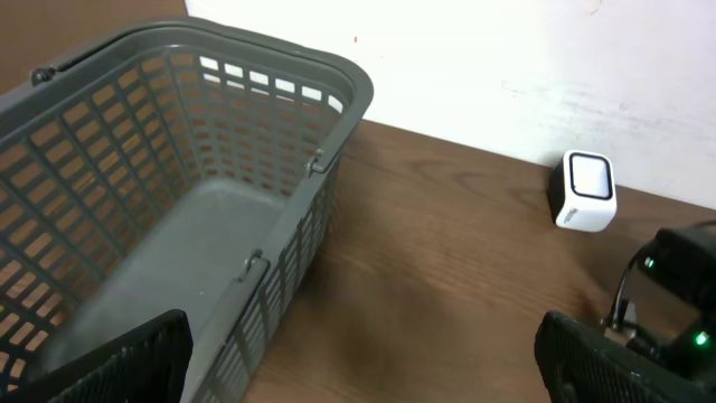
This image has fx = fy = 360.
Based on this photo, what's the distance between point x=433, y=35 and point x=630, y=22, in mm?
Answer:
Best guess: 289 mm.
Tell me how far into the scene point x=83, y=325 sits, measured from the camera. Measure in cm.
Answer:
It's roughly 44.9 cm from the lens.
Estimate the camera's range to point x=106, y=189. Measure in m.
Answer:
Estimated at 0.433 m.
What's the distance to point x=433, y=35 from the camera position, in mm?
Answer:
Approximately 623 mm.
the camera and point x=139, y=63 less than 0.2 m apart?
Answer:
no
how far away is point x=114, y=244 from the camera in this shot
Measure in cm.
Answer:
About 47.5 cm from the camera.
